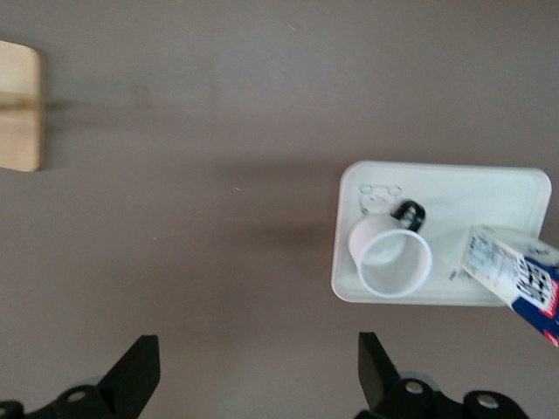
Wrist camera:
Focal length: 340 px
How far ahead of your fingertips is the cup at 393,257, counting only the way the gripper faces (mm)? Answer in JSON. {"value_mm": 354}
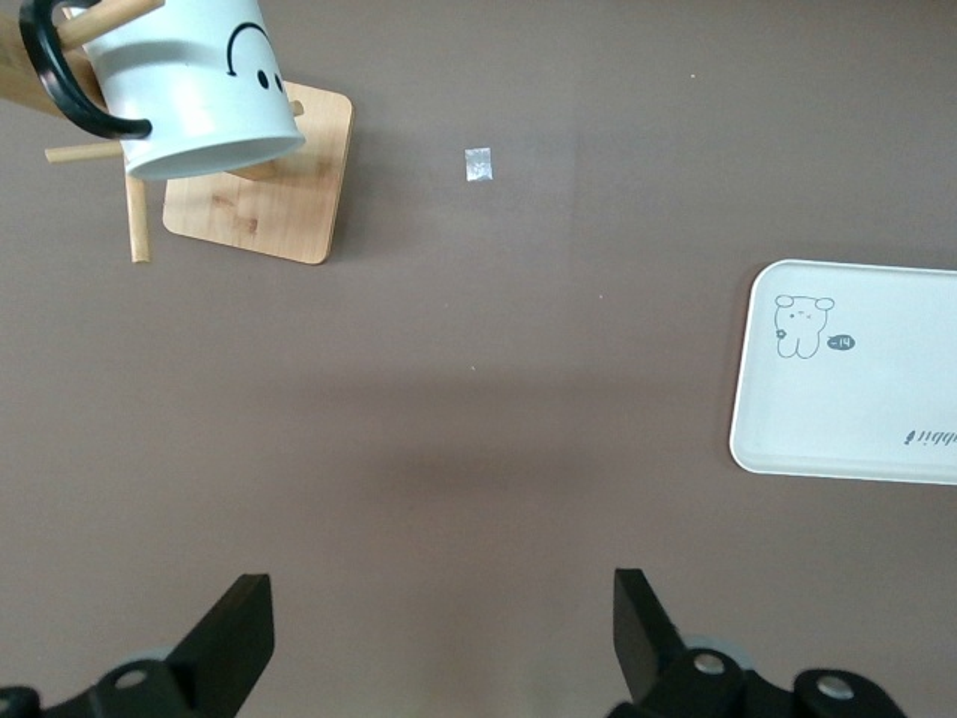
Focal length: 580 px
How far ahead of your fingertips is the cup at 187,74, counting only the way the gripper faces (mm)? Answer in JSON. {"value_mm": 127}
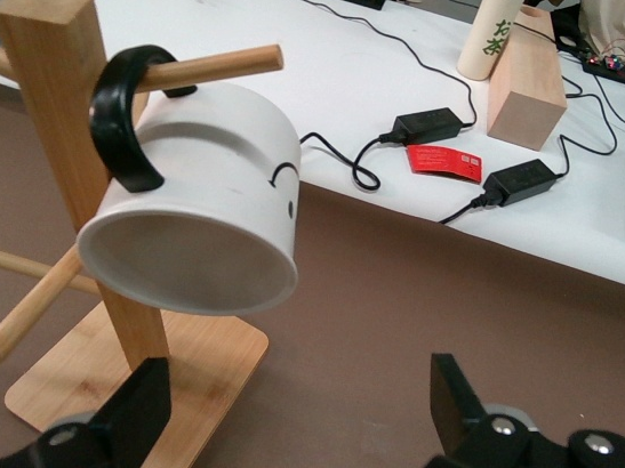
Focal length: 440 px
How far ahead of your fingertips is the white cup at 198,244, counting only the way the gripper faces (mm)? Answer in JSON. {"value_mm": 54}
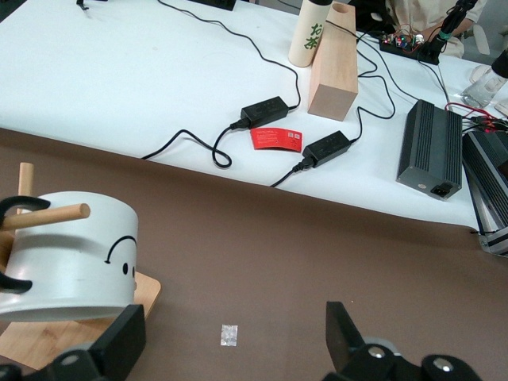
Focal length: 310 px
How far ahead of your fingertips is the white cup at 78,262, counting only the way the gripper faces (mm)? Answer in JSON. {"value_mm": 50}
